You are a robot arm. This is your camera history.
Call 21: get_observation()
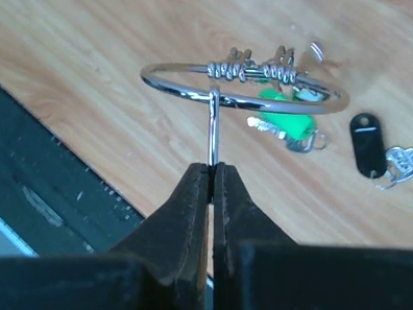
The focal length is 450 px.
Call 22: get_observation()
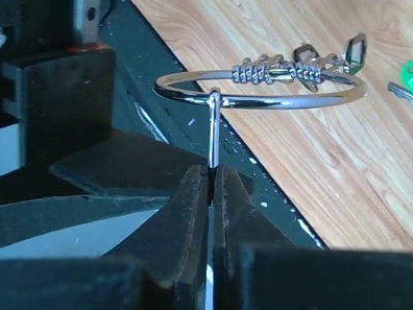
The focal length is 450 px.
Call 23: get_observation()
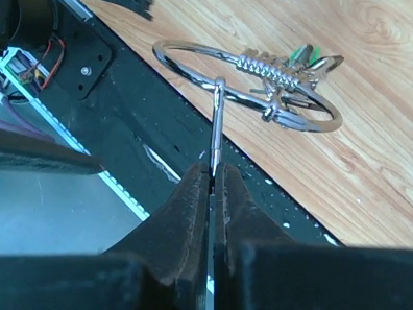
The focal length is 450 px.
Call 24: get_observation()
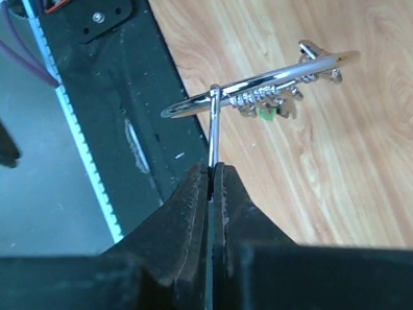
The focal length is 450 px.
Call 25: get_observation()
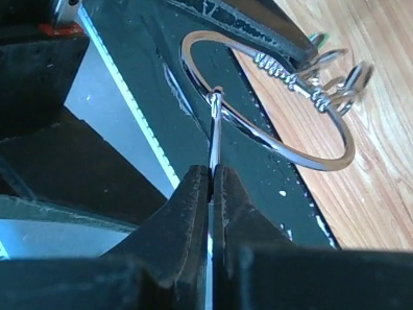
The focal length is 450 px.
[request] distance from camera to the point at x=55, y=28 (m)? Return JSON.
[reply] {"answer_m": 0.171}
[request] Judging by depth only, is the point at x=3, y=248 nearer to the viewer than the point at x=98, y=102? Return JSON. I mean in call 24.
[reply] {"answer": false}
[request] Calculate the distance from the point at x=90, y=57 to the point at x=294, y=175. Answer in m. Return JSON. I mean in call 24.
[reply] {"answer_m": 0.227}
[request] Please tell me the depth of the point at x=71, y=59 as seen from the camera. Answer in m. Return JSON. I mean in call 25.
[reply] {"answer_m": 0.181}
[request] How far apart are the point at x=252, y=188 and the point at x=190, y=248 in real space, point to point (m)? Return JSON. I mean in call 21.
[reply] {"answer_m": 0.289}
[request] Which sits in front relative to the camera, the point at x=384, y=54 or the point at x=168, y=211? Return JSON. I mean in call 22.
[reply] {"answer": "point at x=168, y=211"}
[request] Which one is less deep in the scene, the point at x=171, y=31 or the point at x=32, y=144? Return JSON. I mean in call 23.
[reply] {"answer": "point at x=32, y=144"}
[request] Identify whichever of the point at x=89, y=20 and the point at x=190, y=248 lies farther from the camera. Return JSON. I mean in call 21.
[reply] {"answer": "point at x=89, y=20"}
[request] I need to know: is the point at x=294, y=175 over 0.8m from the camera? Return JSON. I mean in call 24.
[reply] {"answer": false}
